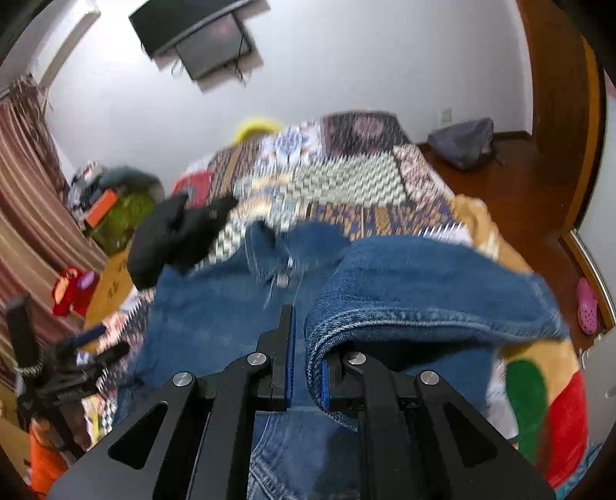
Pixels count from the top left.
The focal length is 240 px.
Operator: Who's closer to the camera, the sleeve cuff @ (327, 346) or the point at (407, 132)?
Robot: the sleeve cuff @ (327, 346)
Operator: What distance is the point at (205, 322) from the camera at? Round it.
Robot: 32 centimeters
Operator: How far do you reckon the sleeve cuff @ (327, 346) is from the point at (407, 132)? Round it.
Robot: 162 centimeters
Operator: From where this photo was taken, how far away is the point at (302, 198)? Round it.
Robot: 48 centimeters
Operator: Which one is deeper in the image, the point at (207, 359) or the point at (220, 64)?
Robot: the point at (220, 64)
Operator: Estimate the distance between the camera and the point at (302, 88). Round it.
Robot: 113 centimeters
